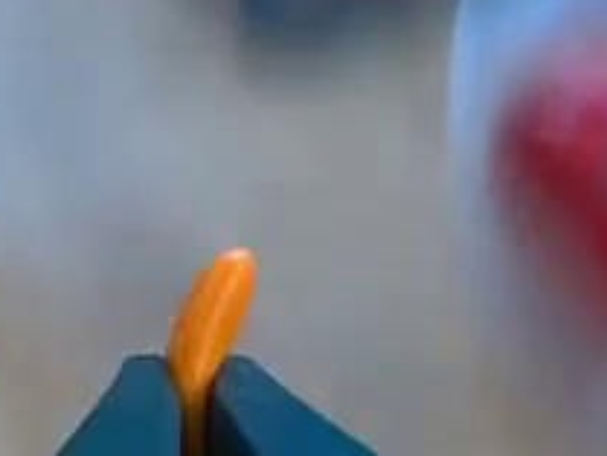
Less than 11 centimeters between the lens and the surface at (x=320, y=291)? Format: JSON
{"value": false}
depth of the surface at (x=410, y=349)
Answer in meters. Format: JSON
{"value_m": 0.252}
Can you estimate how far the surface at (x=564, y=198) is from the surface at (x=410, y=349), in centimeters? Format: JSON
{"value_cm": 6.5}
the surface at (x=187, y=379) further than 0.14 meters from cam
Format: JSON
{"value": false}
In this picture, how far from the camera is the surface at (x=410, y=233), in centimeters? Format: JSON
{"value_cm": 27.4}
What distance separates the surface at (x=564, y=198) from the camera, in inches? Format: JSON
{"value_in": 8.1}
